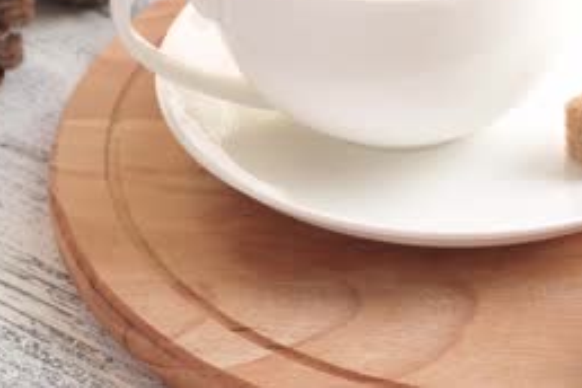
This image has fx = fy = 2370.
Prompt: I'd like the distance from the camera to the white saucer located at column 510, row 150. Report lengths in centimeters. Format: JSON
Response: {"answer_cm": 58.9}

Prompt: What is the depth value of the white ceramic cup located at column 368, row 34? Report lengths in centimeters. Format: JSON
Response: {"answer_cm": 54.7}

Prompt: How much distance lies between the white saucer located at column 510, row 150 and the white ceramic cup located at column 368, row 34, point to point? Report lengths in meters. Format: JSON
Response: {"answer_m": 0.060}

